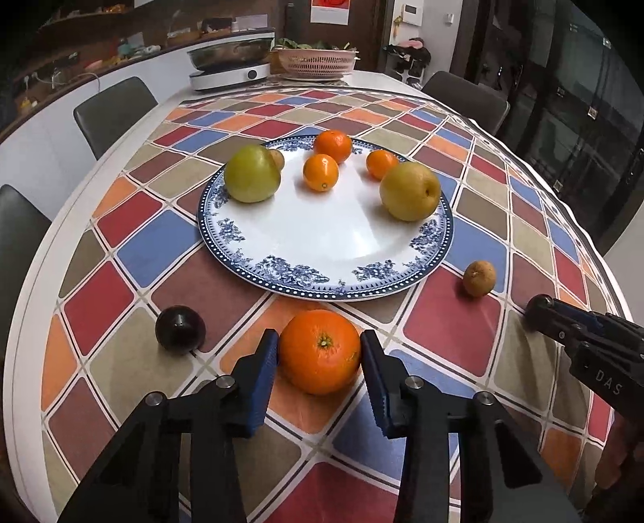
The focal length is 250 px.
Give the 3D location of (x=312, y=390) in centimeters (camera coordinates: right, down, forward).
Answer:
(-0.3, 5.1, 10.0)

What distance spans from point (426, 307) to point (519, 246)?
0.507 feet

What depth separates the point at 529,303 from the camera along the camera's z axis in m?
0.14

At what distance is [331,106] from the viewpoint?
0.39m

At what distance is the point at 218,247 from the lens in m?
0.16

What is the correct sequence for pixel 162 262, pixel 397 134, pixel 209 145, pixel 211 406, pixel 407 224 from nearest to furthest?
pixel 211 406 → pixel 162 262 → pixel 407 224 → pixel 209 145 → pixel 397 134

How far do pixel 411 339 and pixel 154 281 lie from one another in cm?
17.9

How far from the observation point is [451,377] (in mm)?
124

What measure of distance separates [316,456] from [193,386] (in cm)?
7.6

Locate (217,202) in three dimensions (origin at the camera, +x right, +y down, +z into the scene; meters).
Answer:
(-0.084, -0.059, 0.186)

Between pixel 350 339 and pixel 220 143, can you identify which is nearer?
pixel 350 339

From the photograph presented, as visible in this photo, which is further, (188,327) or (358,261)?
(358,261)

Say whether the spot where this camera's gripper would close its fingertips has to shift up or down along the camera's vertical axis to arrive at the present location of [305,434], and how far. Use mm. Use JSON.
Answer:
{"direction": "down", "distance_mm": 46}

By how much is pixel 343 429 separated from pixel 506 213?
0.29 meters

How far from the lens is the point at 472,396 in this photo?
4.56 inches

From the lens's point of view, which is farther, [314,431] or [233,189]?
[233,189]

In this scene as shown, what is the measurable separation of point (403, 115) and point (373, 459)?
522 mm

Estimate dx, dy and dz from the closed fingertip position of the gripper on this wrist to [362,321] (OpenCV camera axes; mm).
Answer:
(26, -6, 14)

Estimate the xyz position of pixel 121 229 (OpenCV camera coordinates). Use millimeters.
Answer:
(-194, -44, 183)

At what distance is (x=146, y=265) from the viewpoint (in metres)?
0.16

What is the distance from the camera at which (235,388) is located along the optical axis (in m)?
0.07

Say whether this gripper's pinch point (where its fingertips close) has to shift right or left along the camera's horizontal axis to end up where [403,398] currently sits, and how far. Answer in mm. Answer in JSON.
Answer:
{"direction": "right", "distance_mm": 29}

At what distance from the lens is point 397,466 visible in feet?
0.31

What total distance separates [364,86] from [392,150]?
477 mm

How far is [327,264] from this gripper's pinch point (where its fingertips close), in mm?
50

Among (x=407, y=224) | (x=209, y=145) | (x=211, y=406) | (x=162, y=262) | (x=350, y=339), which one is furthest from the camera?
(x=209, y=145)

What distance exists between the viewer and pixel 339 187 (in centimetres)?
21.7
